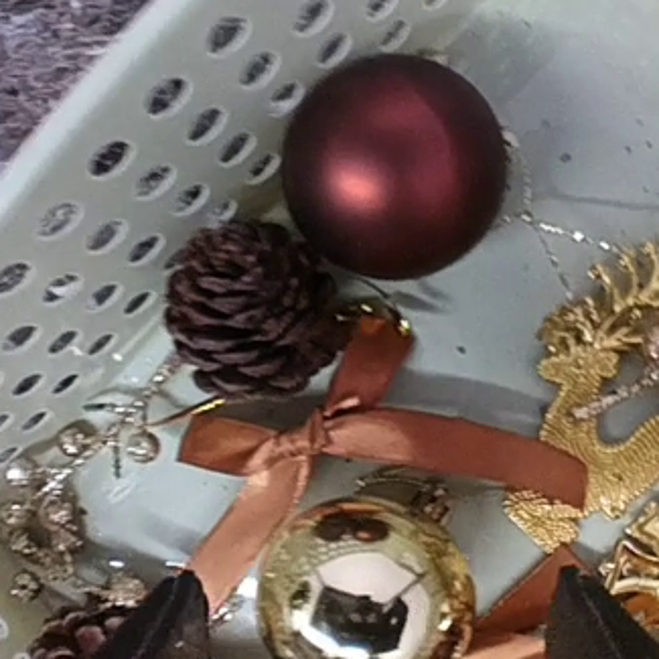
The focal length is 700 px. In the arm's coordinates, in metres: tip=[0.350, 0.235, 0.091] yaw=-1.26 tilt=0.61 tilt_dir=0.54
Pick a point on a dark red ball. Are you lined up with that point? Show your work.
Dark red ball: at (396, 149)
Where the gripper would land if lowered straight down: (410, 542)
Error right in the picture ≈ -0.001 m
Error up in the picture ≈ 0.079 m
Picture right, in the arm's axes = (cos(yaw), sin(yaw)) = (cos(-1.26), sin(-1.26)) = (0.306, -0.952)
Picture up, in the arm's axes = (-sin(yaw), cos(yaw)) = (0.952, 0.306)
Move = error right * picture right + error up * picture up = -0.001 * (0.306, -0.952) + 0.079 * (0.952, 0.306) = (0.075, 0.025) m
Target = tip + move = (0.350, 0.235) + (0.075, 0.025) = (0.425, 0.260) m
Length of the move = sqrt(0.075^2 + 0.025^2) = 0.079 m
Lined up (within 0.02 m)? 0.079 >= 0.02, so no
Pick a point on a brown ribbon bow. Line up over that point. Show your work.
Brown ribbon bow: at (349, 426)
Where the gripper would land if lowered straight down: (410, 542)
Error right in the picture ≈ -0.016 m
Error up in the picture ≈ 0.023 m
Picture right, in the arm's axes = (cos(yaw), sin(yaw)) = (cos(-1.26), sin(-1.26)) = (0.306, -0.952)
Picture up, in the arm's axes = (-sin(yaw), cos(yaw)) = (0.952, 0.306)
Move = error right * picture right + error up * picture up = -0.016 * (0.306, -0.952) + 0.023 * (0.952, 0.306) = (0.017, 0.022) m
Target = tip + move = (0.350, 0.235) + (0.017, 0.022) = (0.367, 0.257) m
Length of the move = sqrt(0.017^2 + 0.022^2) = 0.028 m
Lined up before the move (within 0.02 m)? 0.028 >= 0.02, so no
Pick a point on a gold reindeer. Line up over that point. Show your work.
Gold reindeer: at (589, 335)
Where the gripper would land if lowered straight down: (410, 542)
Error right in the picture ≈ 0.040 m
Error up in the picture ≈ 0.043 m
Picture right, in the arm's axes = (cos(yaw), sin(yaw)) = (cos(-1.26), sin(-1.26)) = (0.306, -0.952)
Picture up, in the arm's axes = (-sin(yaw), cos(yaw)) = (0.952, 0.306)
Move = error right * picture right + error up * picture up = 0.040 * (0.306, -0.952) + 0.043 * (0.952, 0.306) = (0.053, -0.025) m
Target = tip + move = (0.350, 0.235) + (0.053, -0.025) = (0.403, 0.210) m
Length of the move = sqrt(0.053^2 + (-0.025)^2) = 0.059 m
Lined up before the move (within 0.02 m)? 0.059 >= 0.02, so no
